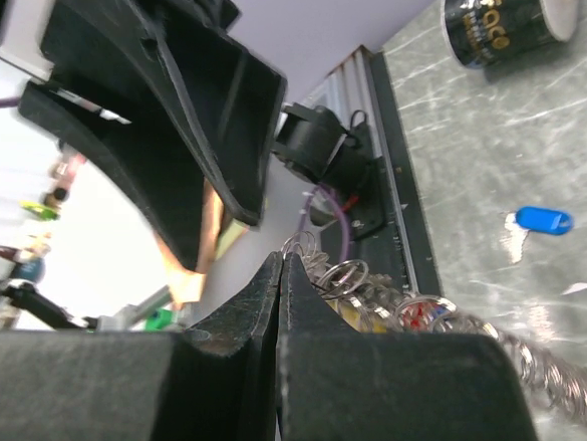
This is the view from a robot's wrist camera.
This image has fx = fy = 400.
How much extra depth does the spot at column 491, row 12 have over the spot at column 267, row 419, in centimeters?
32.0 cm.

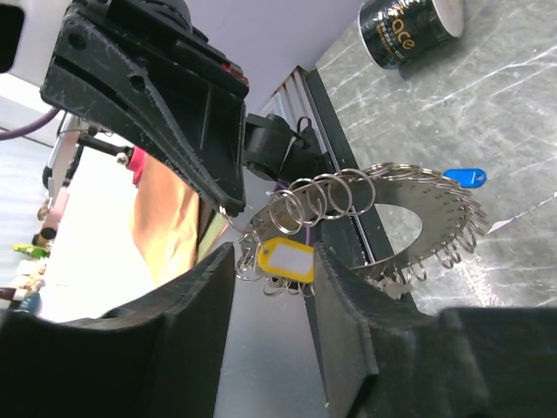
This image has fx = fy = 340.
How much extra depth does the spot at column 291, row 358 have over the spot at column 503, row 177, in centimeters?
13.5 cm.

